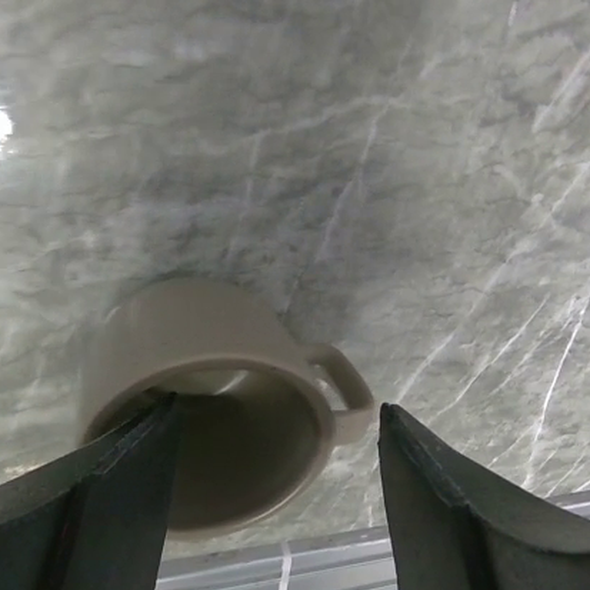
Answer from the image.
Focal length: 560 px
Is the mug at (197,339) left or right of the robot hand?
Left.
